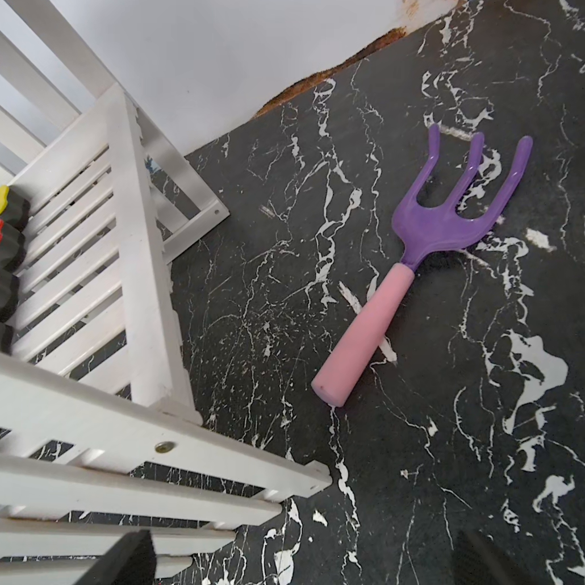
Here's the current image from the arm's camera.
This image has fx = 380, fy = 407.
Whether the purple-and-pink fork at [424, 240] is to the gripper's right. yep
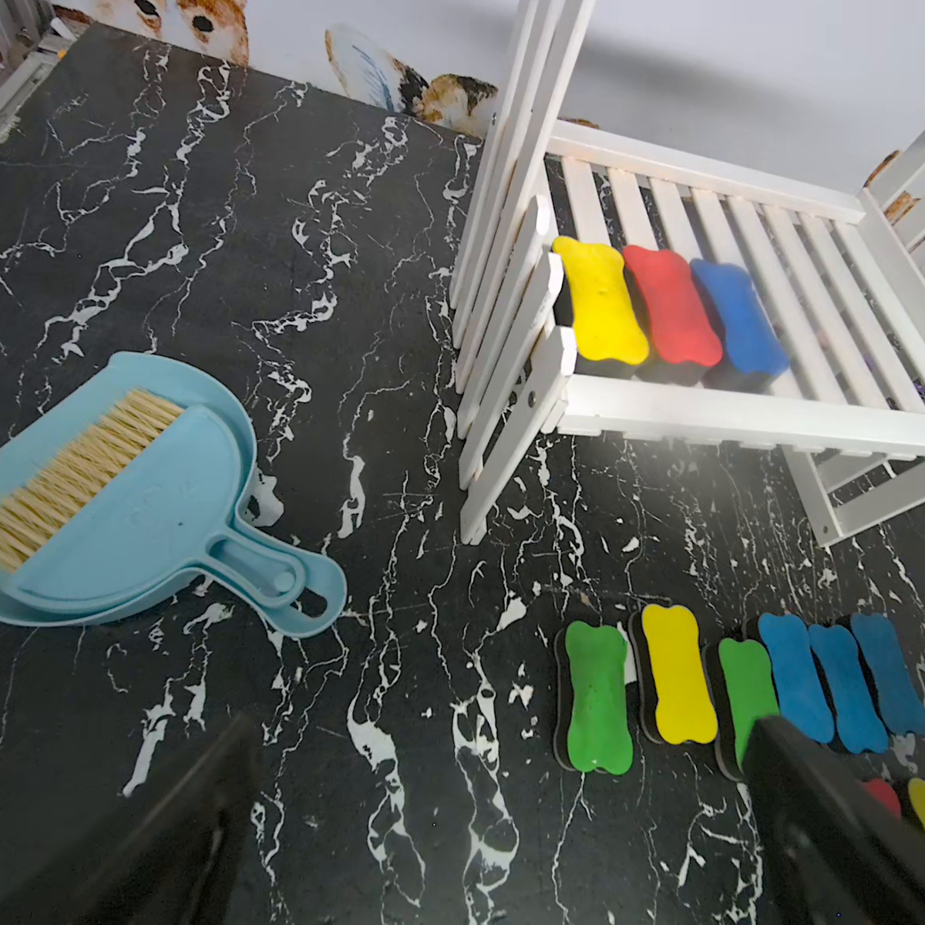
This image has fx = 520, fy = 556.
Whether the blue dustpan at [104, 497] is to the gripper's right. nope
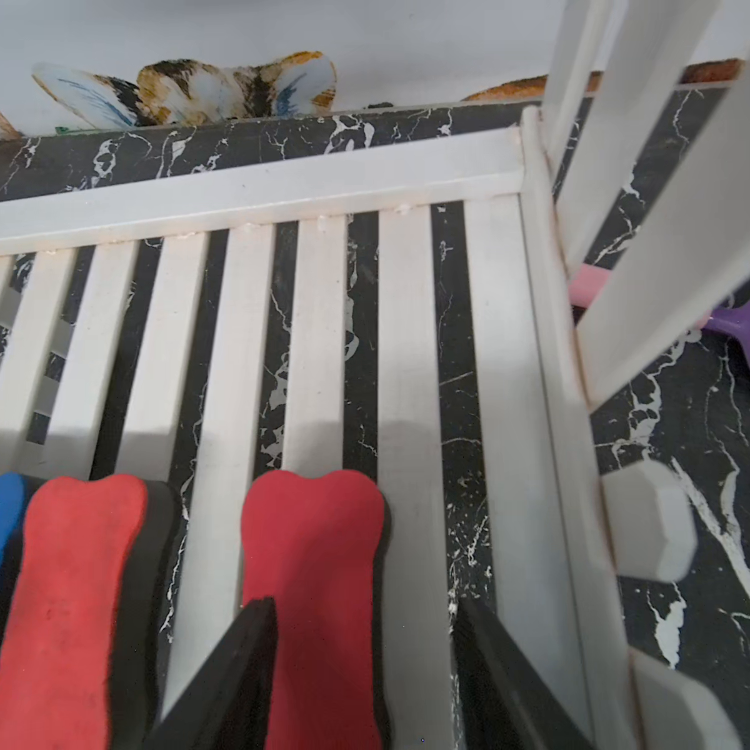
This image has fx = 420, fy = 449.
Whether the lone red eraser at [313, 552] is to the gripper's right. nope
